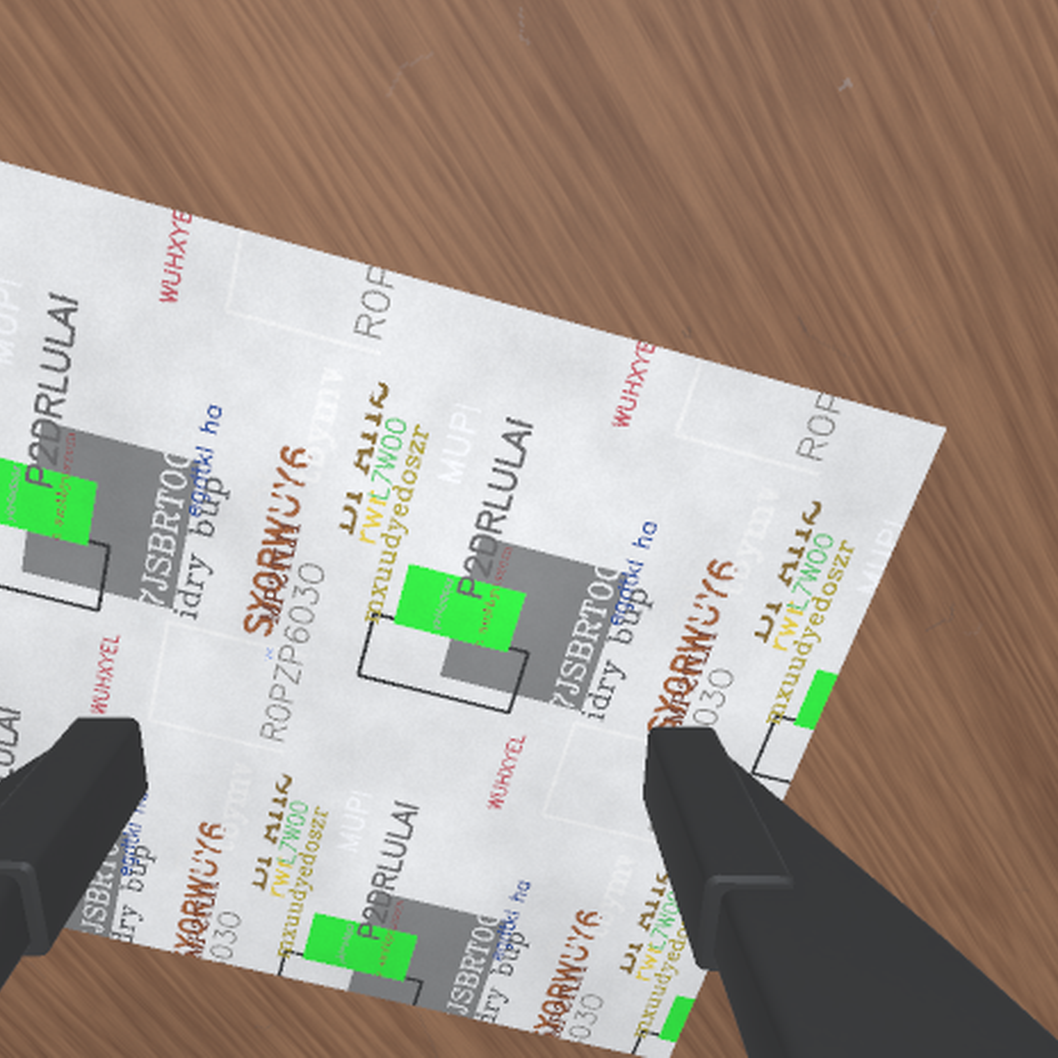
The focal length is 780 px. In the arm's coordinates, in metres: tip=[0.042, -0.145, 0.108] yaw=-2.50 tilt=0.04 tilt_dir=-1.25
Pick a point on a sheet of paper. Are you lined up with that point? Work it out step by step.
Sheet of paper: at (258, 571)
Spot straight below the gripper: (424, 542)
Offset right in the picture ~ -0.044 m
Offset up in the picture ~ -0.008 m
Picture right, in the arm's axes = (cos(yaw), sin(yaw)) = (cos(-2.50), sin(-2.50)) = (-0.801, -0.598)
Picture up, in the arm's axes = (-sin(yaw), cos(yaw)) = (0.598, -0.801)
Move = offset right * picture right + offset up * picture up = -0.044 * (-0.801, -0.598) + (-0.008) * (0.598, -0.801) = (0.030, 0.033) m
Goal = tip + move = (0.042, -0.145) + (0.030, 0.033) = (0.072, -0.112) m
Length of the move = sqrt(0.030**2 + 0.033**2) = 0.045 m
Lined up (within 0.02 m)? 0.045 >= 0.02, so no
